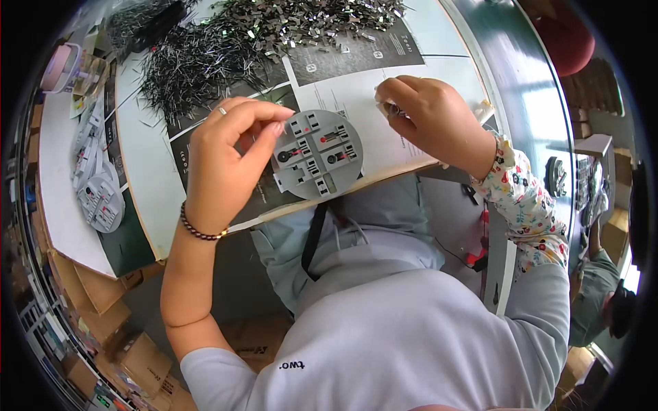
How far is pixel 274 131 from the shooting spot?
0.17 metres

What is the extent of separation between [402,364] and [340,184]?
0.652ft

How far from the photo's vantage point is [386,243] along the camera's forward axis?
0.37m

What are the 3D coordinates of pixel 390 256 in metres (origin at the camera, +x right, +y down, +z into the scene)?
(0.113, 0.067, 0.348)

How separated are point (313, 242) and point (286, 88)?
283mm

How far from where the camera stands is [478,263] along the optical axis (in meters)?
0.62

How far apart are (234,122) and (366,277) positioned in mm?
279

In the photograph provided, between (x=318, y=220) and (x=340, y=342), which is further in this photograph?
(x=318, y=220)

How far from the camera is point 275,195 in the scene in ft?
0.82

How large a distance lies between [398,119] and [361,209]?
24.7 cm

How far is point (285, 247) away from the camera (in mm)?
413

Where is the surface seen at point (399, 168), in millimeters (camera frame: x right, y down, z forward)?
(93, -62, 250)

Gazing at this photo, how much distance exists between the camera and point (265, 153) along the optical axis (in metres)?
0.17

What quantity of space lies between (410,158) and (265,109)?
18.5 centimetres

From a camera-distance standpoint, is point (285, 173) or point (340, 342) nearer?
point (340, 342)

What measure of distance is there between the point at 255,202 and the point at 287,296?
0.26m

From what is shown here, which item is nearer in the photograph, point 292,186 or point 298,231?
point 292,186

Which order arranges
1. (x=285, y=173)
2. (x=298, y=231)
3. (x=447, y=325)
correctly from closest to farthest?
(x=447, y=325) < (x=285, y=173) < (x=298, y=231)

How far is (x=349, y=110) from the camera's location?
0.23 m

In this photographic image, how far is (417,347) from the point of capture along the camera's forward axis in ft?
0.48

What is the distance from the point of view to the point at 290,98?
22.1 centimetres

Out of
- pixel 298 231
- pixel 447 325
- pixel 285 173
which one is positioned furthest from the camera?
pixel 298 231

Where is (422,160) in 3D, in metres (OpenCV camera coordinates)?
(0.128, -0.076, 0.250)
